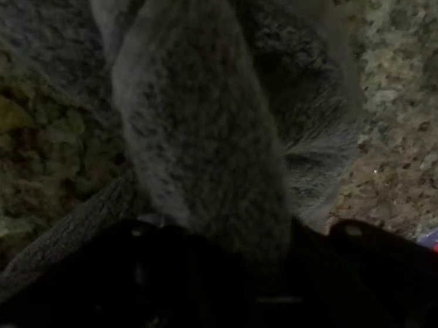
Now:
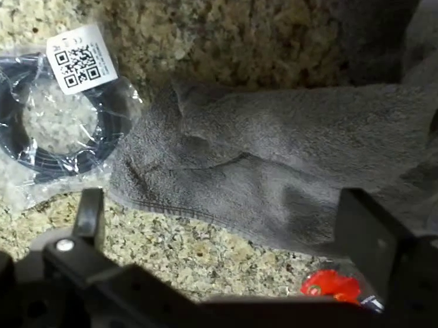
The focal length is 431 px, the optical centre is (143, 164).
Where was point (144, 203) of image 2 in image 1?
out of view
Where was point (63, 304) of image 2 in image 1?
on the gripper
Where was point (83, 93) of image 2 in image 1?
out of view
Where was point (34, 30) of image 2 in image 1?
out of view
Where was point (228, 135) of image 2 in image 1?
out of view
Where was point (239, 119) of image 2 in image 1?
out of view
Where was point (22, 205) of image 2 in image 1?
out of view
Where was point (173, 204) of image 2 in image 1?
out of view
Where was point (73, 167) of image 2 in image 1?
out of view
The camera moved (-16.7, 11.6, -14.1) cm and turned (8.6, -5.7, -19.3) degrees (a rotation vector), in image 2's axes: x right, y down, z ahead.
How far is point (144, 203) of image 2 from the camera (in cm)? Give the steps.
In image 1: out of view, so can't triangulate
Estimated depth ≈ 41.0 cm
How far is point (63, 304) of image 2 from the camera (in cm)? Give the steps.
In image 1: it moves with the camera, so can't triangulate
Estimated depth ≈ 11.7 cm
